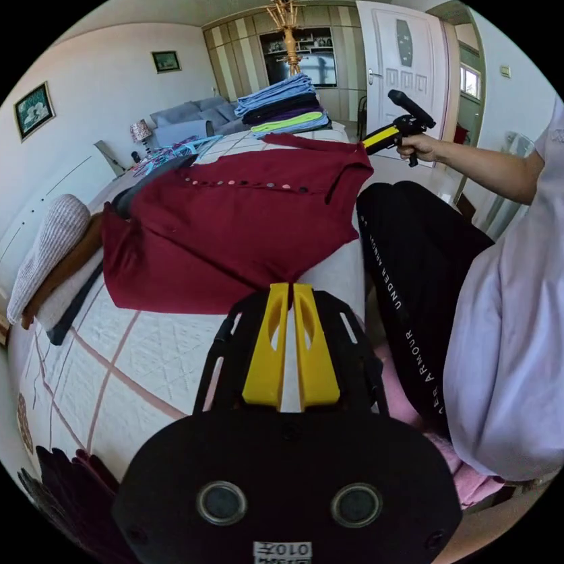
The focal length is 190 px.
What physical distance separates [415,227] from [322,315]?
1.296ft

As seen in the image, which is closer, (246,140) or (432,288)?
(432,288)

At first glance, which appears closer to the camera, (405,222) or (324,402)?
(324,402)

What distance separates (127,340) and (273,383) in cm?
32.1

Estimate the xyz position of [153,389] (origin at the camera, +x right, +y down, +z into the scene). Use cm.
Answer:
(-17.0, 14.1, 19.2)

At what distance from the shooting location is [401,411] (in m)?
0.285

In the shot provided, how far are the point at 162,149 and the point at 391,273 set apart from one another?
1430 millimetres

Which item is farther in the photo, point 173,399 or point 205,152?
point 205,152

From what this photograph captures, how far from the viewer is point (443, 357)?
193 mm

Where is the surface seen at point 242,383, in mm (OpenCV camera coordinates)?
(-15, 38, 65)

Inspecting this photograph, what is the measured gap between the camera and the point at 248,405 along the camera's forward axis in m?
0.060

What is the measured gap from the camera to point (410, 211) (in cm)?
37.6

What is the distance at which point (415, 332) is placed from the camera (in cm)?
25.5

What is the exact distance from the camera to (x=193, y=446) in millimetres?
39

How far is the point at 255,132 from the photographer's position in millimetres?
822

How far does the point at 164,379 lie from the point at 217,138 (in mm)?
1422

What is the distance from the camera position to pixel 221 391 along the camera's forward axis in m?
0.062

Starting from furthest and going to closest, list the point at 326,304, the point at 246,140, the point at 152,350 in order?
1. the point at 246,140
2. the point at 152,350
3. the point at 326,304

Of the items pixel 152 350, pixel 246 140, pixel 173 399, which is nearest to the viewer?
pixel 173 399

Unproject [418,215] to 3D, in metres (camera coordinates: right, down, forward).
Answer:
(0.323, -0.160, 0.366)

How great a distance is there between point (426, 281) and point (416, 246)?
0.084m

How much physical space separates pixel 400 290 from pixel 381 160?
2615 mm

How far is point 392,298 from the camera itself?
31.5 cm
